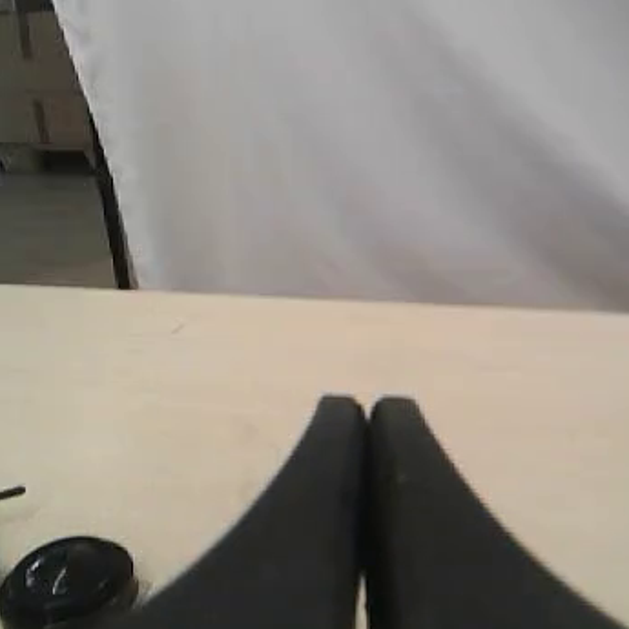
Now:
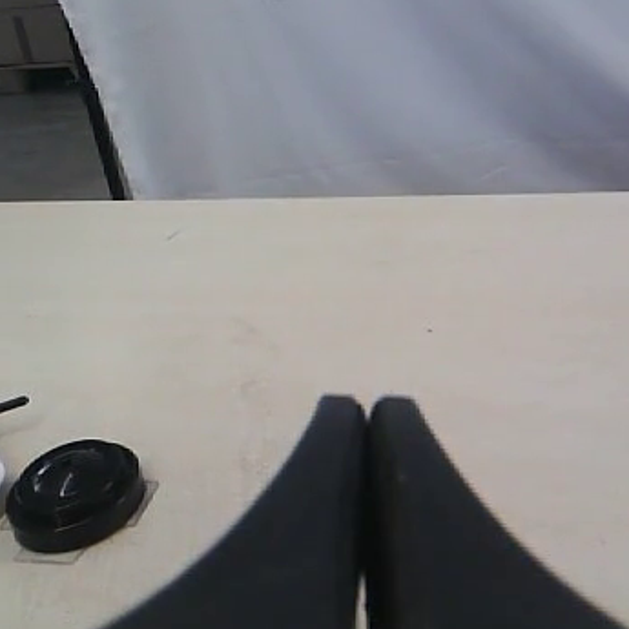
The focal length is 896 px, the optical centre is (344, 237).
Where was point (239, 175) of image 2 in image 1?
[245, 270]
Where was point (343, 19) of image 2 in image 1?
[357, 126]
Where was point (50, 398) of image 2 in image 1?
[45, 489]
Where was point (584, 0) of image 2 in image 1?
[591, 124]
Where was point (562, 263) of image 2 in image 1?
[563, 382]
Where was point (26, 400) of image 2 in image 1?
[23, 490]
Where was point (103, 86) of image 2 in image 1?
[118, 175]
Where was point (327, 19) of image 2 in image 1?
[342, 125]
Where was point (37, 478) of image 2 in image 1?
[30, 572]
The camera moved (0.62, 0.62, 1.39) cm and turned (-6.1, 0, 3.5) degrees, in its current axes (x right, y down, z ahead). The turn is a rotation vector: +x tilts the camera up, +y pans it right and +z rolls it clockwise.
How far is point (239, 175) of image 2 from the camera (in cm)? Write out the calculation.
Same point in image 1: (245, 270)
Lens distortion: small
Without the rotation = (245, 270) rotated by (6.1, 0, -3.5) degrees = (244, 181)
Shift in y = 181 - 175 = 6 px, too small to triangulate
Estimated depth ≈ 124.7 cm
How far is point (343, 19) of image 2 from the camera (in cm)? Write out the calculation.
Same point in image 1: (357, 126)
Lens distortion: small
Without the rotation = (357, 126) rotated by (6.1, 0, -3.5) degrees = (347, 27)
Shift in y = 27 - 19 = 8 px, too small to triangulate
Estimated depth ≈ 113.7 cm
